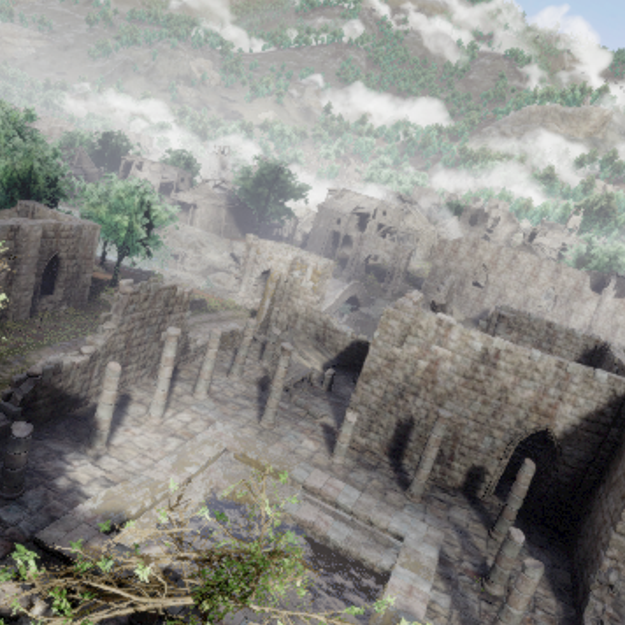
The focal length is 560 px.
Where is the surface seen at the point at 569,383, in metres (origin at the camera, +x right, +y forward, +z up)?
(10.31, 22.86, -2.91)

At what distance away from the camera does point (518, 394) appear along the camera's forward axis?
23603mm

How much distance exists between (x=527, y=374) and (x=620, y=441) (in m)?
4.09

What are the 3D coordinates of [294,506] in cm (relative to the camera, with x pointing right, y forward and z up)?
(-69, 2019, -708)

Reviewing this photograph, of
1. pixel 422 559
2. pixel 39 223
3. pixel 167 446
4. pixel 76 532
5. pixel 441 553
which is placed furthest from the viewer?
pixel 39 223

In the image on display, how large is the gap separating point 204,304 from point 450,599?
106 ft

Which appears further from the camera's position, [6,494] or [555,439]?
[555,439]

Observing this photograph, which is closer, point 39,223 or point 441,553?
point 441,553

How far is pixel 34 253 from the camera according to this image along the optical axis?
32.4 metres

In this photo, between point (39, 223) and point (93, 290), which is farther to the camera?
point (93, 290)

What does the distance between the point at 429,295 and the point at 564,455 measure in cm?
4934

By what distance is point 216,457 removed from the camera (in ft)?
69.3

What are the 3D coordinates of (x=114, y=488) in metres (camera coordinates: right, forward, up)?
(-6.22, 17.30, -5.57)

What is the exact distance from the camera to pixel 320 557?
18.0 metres

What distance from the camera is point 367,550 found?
62.6 feet

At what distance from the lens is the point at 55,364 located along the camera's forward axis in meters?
19.6

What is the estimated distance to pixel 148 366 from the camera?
25.5 metres

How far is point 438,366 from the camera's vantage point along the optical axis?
24581 mm

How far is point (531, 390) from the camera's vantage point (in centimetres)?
2342

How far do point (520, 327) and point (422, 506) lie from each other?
14203 mm

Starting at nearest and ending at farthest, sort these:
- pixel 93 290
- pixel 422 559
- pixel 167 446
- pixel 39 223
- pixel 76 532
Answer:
pixel 76 532, pixel 422 559, pixel 167 446, pixel 39 223, pixel 93 290

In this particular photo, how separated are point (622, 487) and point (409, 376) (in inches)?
357

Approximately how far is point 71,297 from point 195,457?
21.3 metres
